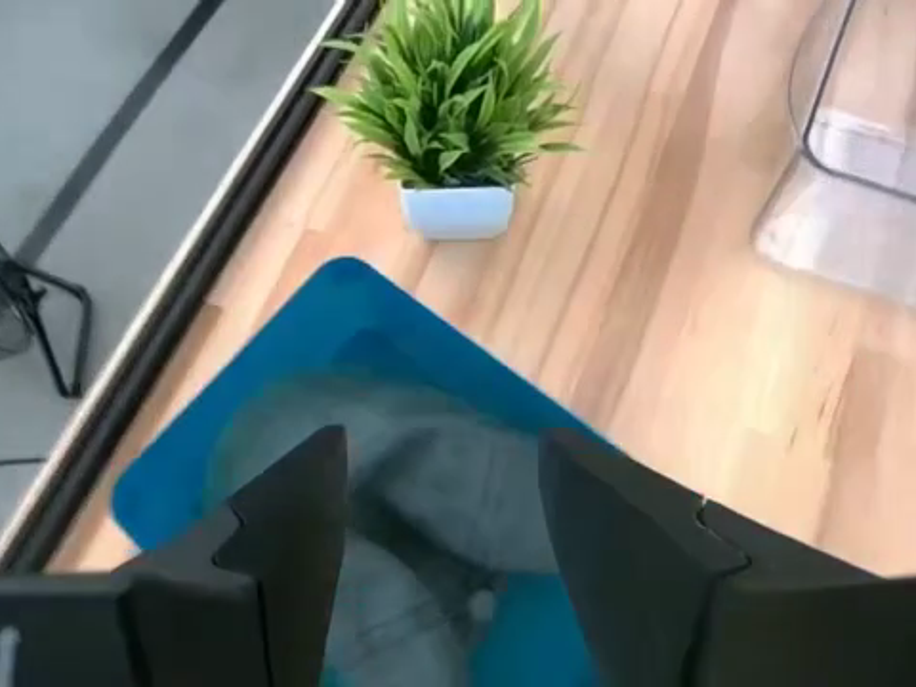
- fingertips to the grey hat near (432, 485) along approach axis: 6.6 inches
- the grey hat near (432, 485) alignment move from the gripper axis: 0.4 inches right, 4.4 inches down
